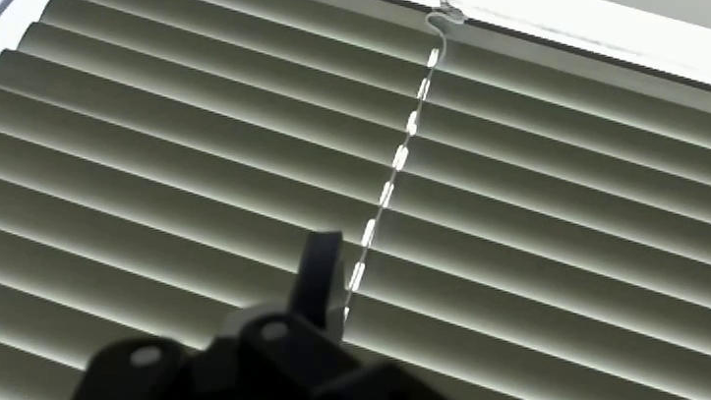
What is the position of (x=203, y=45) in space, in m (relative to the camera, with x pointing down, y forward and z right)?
(-0.080, 0.374, -0.078)

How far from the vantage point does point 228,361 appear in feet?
0.385

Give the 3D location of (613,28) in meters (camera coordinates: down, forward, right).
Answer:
(-0.111, 0.454, 0.168)

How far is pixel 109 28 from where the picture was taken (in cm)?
37.8

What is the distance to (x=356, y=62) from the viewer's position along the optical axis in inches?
14.62

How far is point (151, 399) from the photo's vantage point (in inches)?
4.01

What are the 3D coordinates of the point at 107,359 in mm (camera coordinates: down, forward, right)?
(23, 111, -36)

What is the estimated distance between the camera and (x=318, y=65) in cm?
36.9

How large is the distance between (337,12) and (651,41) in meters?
0.208

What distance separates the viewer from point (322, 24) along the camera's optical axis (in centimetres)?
38.6

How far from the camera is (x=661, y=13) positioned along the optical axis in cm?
46.7

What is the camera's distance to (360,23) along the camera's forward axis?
38.9cm

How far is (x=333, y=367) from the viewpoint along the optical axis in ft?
0.349
